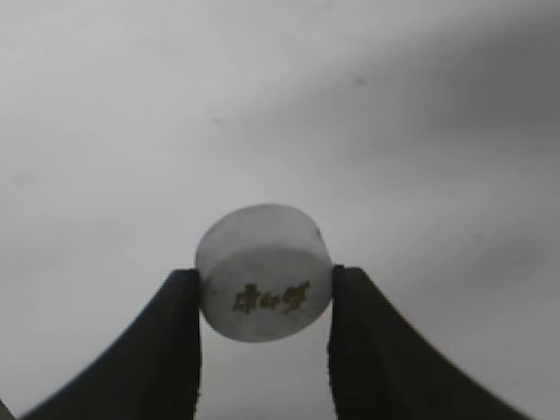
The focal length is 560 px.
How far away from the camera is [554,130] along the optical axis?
7.24 inches

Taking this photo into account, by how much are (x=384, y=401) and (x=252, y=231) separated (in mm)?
43

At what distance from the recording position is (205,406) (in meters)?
0.25

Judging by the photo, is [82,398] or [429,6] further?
[429,6]

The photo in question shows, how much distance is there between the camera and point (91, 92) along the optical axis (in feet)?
0.65

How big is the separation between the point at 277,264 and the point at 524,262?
132mm

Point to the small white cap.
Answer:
(265,272)

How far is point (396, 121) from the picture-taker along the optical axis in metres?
0.19

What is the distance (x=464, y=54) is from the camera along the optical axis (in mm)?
178

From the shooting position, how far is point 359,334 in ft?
0.30

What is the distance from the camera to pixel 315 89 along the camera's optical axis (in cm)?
18.8

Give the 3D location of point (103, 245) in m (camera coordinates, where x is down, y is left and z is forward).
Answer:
(0.014, 0.071, 0.223)

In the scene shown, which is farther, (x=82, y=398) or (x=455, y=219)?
(x=455, y=219)

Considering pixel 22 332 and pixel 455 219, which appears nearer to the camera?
pixel 455 219

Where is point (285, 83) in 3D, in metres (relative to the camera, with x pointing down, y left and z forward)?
(-0.043, -0.002, 0.188)

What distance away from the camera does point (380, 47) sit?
18.0cm

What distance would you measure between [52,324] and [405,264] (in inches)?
5.97

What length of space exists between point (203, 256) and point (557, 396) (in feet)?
0.60
